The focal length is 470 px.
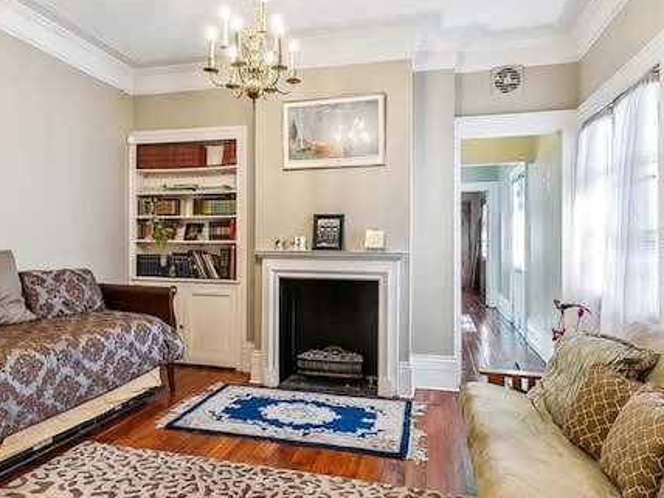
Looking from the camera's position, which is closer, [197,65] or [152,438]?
[152,438]

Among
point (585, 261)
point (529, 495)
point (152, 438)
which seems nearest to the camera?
point (529, 495)

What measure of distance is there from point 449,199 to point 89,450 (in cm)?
318

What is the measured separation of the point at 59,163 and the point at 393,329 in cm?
310

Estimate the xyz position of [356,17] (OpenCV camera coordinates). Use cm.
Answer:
(18, -180, 363)

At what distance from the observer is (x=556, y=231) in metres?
4.60

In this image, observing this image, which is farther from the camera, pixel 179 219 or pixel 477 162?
pixel 477 162

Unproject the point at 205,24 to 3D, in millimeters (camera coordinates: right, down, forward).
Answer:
(-1013, -1791, 3645)

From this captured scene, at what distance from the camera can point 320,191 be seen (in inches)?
157

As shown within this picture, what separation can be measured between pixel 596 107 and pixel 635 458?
8.88 feet

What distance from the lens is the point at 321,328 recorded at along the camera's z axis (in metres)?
4.16

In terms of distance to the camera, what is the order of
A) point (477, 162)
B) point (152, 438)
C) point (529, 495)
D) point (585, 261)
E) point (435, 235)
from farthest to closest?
point (477, 162) → point (435, 235) → point (585, 261) → point (152, 438) → point (529, 495)

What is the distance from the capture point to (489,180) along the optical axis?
29.5 feet

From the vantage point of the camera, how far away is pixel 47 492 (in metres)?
2.10

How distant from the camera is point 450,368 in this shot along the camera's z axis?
4.00 m

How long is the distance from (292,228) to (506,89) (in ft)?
7.22

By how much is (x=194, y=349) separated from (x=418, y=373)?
6.97ft

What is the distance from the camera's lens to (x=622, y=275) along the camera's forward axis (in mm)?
2785

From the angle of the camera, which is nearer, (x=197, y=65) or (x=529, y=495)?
(x=529, y=495)

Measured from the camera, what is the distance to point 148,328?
3340 mm

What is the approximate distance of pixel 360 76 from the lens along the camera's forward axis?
12.9ft

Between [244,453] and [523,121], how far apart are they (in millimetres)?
3409

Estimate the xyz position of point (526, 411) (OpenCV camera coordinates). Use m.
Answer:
(0.86, 0.72, 2.14)
